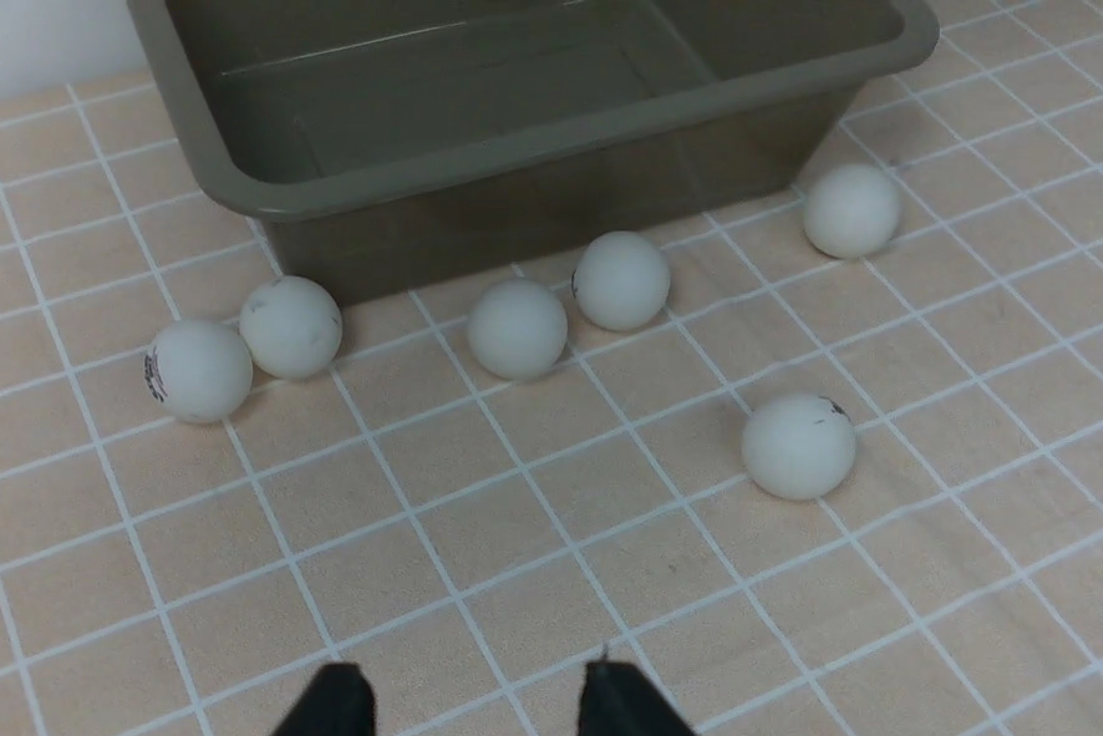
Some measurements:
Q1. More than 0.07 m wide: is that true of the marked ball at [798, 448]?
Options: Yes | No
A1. No

